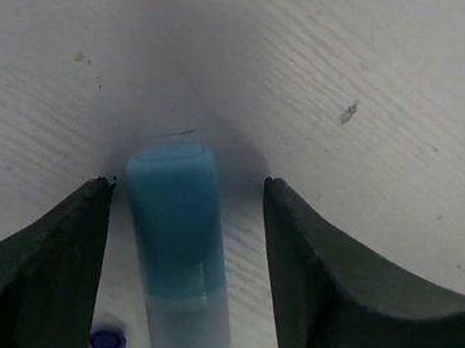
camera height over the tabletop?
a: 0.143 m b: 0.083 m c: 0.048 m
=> a
